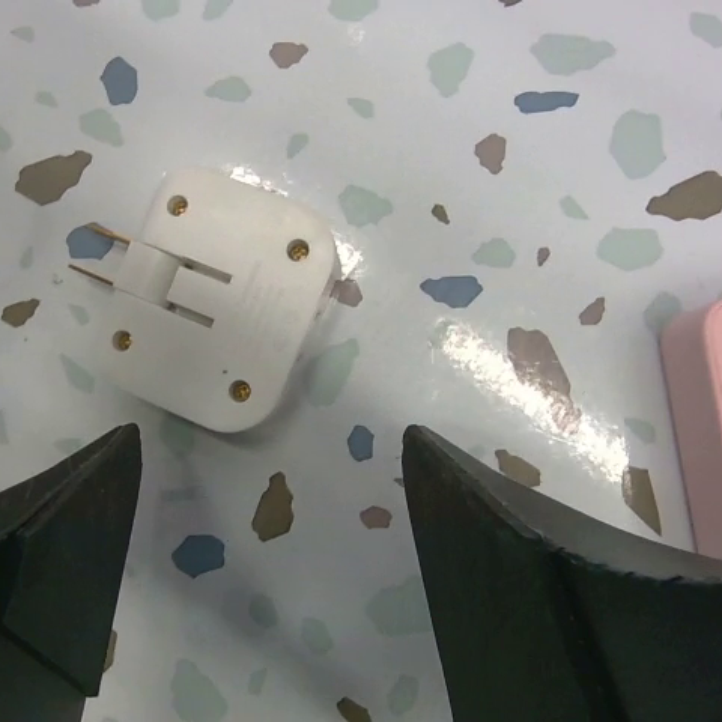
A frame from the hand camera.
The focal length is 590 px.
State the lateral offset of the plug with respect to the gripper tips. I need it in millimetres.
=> 13 millimeters to the left
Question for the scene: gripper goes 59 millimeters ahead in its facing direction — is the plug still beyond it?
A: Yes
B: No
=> B
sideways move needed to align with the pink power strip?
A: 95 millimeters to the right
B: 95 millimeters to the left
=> A
